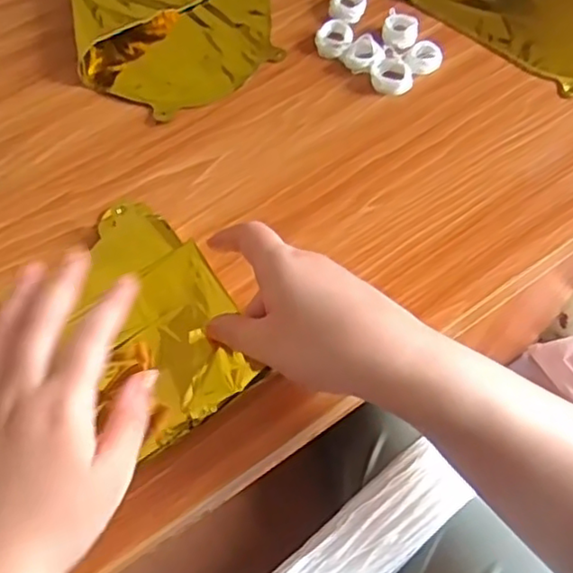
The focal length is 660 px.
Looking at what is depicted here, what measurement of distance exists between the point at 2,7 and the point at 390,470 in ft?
1.671

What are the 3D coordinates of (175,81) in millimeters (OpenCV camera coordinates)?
(-86, -158, 515)

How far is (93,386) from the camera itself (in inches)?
12.65

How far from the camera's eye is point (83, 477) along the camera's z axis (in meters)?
0.303

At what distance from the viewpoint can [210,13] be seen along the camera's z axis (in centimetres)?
55.1

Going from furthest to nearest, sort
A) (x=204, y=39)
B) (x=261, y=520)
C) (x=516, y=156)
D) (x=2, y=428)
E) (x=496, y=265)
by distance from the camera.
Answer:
1. (x=261, y=520)
2. (x=204, y=39)
3. (x=516, y=156)
4. (x=496, y=265)
5. (x=2, y=428)

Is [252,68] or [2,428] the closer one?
[2,428]

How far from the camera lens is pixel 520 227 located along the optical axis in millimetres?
454

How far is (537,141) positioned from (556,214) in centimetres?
6.5

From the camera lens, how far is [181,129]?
494 mm

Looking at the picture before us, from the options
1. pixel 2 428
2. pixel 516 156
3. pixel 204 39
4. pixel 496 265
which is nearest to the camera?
pixel 2 428

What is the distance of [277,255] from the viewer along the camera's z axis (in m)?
0.358

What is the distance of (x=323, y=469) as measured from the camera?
625 mm

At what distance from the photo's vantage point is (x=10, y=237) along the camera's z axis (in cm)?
45.2

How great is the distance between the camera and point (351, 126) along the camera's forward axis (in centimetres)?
50.0

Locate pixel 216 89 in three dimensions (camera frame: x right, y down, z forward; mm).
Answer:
(-54, -151, 512)

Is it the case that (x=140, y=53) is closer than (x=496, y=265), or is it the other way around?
(x=496, y=265)

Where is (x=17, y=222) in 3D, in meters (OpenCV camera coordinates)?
(-0.186, -0.045, 0.457)

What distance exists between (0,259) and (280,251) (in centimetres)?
20.7

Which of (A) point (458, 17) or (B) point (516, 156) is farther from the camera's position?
(A) point (458, 17)

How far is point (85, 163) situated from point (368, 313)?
0.851ft

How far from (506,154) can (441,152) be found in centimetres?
4.7

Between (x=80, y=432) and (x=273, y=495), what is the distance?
1.179 feet
